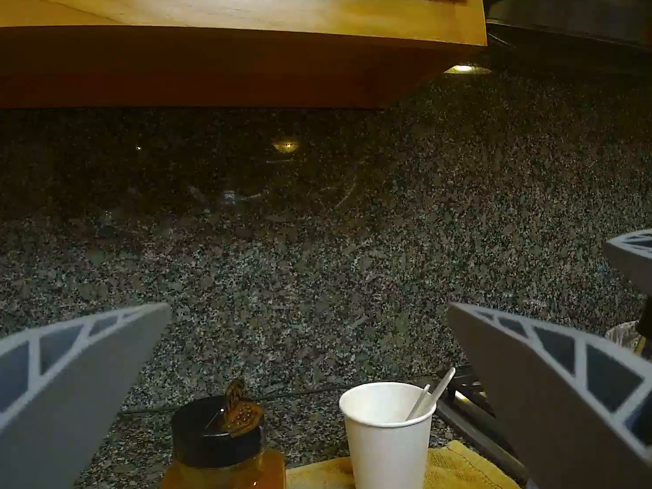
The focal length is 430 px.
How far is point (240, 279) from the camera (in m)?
0.648
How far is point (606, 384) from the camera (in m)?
0.066
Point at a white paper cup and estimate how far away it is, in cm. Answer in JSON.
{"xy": [387, 442], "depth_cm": 34.1}
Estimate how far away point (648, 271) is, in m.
0.165
